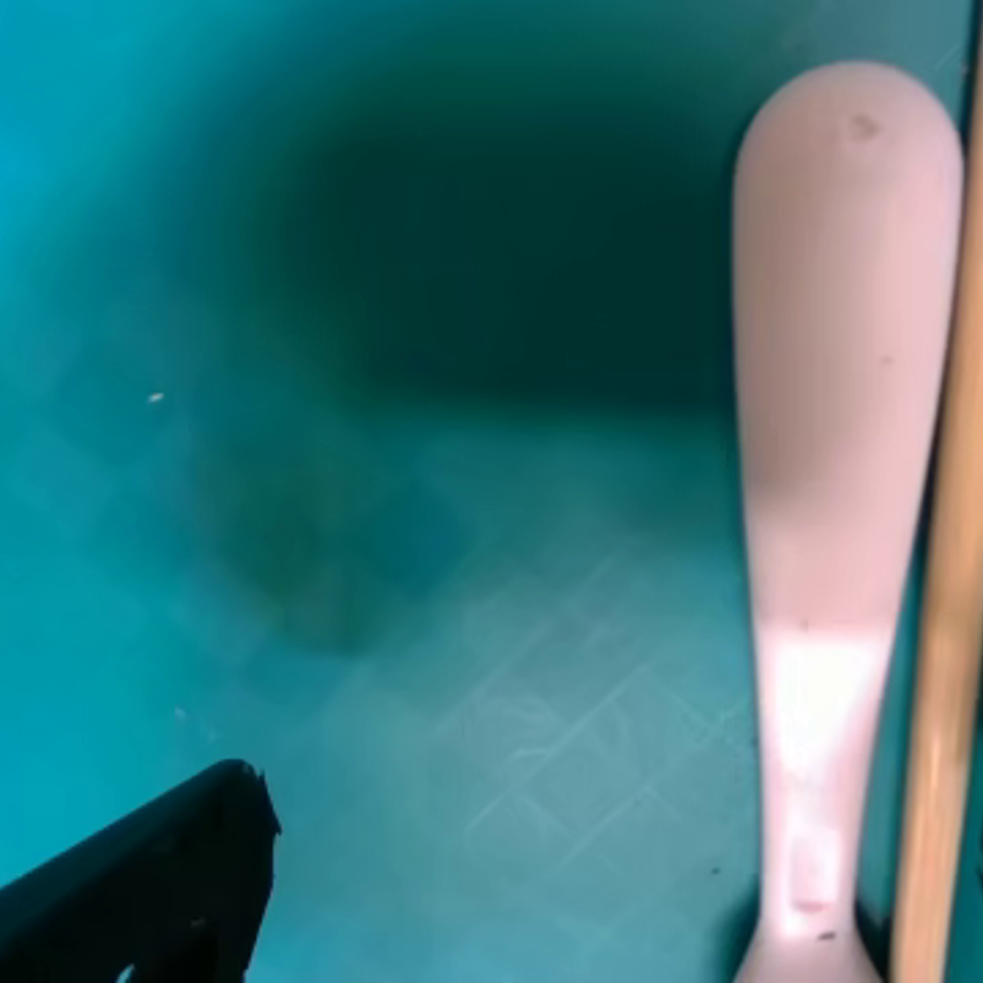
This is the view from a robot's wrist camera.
1. To get my fingers lined up with the teal plastic tray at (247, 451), which way and how far do I move sideways?
A) 46 mm to the right
B) 46 mm to the left
B
2. Based on the hand-eye camera, up or down to aim at the teal plastic tray?
A) down
B) up
B
3. How far in front of the tool tip does the teal plastic tray sit along the gripper's pointing direction, ignoring sideways offset?
A) 28 mm
B) 55 mm
A
